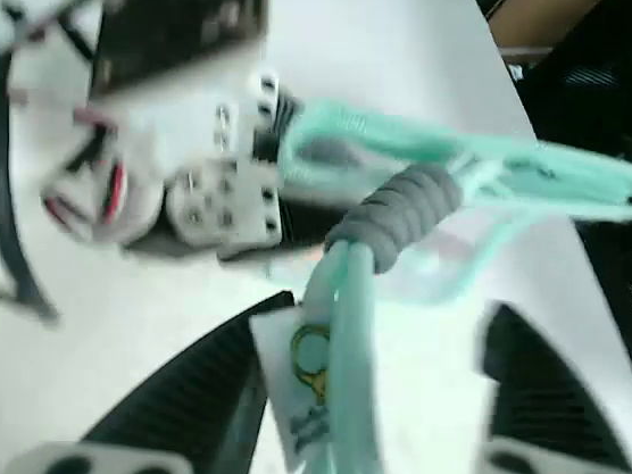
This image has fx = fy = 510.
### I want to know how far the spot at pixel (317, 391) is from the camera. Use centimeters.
About 11 cm.

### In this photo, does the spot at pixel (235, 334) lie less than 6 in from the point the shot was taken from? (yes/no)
Yes.

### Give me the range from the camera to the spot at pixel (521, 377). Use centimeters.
About 10 cm.

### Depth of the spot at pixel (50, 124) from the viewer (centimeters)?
About 31 cm.

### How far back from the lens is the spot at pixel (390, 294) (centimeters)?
About 38 cm.

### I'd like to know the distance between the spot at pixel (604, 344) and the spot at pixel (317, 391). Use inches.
About 18 in.

